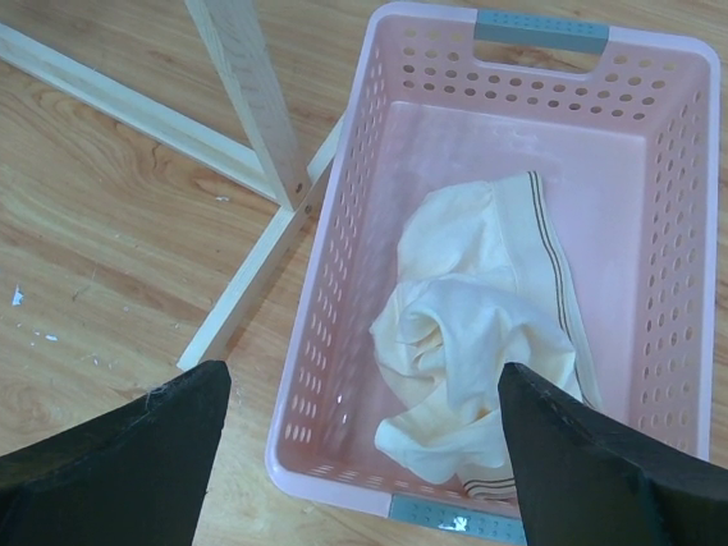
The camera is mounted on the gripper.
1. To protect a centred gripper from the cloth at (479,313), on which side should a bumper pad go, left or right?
Right
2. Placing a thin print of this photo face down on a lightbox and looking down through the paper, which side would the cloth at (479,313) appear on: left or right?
Left
